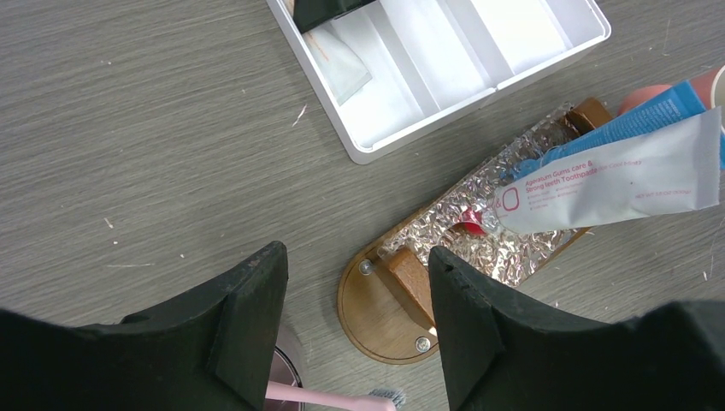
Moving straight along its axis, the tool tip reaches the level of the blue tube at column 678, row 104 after 0.063 m.
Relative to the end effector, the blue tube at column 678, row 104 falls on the right.
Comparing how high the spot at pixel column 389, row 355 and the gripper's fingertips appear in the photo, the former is lower.
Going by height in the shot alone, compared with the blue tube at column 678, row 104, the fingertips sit lower.
